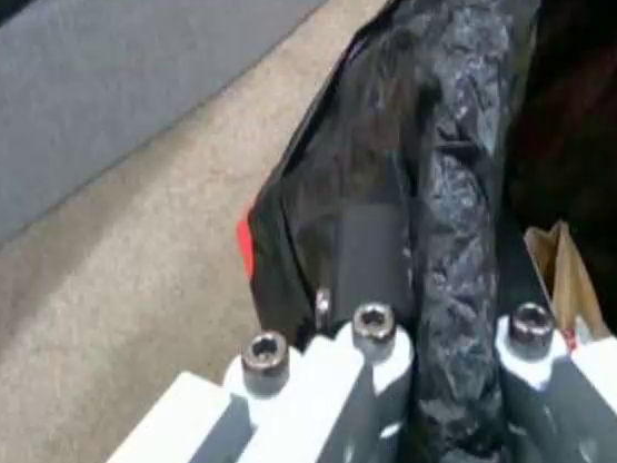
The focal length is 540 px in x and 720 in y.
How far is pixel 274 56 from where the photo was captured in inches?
29.48

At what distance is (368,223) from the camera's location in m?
0.110

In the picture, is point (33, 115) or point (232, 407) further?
point (33, 115)

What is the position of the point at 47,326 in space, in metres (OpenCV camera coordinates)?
(-0.243, 0.066, 0.542)

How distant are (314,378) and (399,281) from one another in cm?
2.5

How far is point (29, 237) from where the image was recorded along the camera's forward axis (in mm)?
585

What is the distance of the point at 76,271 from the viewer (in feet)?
1.877

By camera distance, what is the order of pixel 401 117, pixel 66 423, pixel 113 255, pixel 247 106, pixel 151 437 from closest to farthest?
pixel 151 437, pixel 401 117, pixel 66 423, pixel 113 255, pixel 247 106

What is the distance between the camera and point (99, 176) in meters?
0.626

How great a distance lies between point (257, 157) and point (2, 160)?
258 mm

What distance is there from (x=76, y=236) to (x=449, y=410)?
57.0 cm

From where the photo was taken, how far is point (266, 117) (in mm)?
694

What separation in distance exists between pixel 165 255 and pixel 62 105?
0.146 m

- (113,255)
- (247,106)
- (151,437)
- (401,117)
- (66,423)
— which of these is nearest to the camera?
(151,437)

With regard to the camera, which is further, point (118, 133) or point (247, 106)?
point (247, 106)

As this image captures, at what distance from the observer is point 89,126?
57.9 cm

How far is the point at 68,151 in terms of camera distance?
57.6 cm

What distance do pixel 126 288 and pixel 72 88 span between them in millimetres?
154

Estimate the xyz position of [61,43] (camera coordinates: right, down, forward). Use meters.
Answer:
(-0.221, -0.128, 0.510)

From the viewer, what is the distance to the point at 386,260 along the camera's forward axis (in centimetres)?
10.3

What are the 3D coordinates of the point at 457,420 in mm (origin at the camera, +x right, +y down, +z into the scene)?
(24, 23, 86)

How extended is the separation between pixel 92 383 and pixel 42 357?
0.051 meters
